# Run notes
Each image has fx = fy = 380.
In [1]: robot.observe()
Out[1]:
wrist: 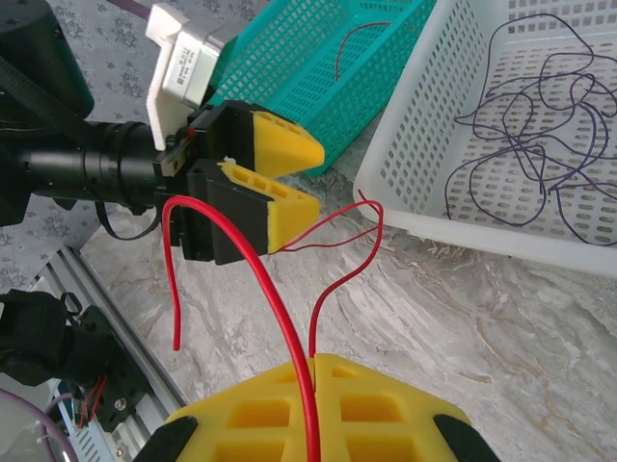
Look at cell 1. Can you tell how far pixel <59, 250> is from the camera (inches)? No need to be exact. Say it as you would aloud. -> twenty-eight inches
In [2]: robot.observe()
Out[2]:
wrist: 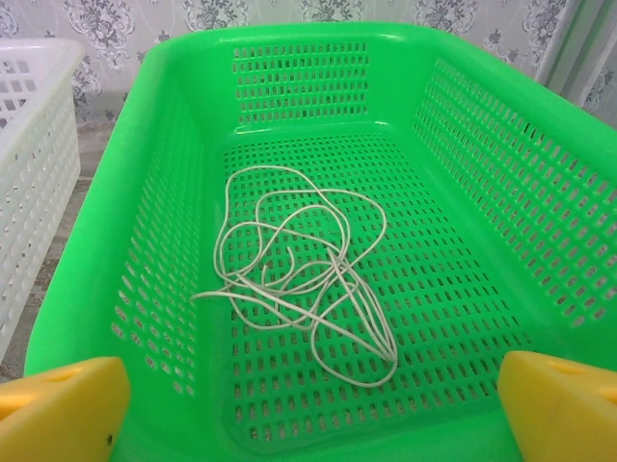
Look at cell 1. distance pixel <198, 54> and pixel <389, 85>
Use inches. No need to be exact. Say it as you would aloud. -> thirteen inches
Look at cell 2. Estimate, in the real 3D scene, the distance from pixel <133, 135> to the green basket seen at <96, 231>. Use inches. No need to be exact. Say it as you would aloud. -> three inches
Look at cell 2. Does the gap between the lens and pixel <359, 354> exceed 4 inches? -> yes
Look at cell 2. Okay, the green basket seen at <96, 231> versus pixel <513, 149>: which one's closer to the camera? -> the green basket seen at <96, 231>
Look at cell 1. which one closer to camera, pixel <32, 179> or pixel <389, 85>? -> pixel <32, 179>
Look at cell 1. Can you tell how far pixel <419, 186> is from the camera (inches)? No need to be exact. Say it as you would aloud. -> fifteen inches
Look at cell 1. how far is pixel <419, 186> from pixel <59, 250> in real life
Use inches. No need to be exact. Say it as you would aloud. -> twenty-seven inches
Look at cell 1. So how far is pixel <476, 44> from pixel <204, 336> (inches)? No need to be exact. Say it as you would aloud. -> eighteen inches
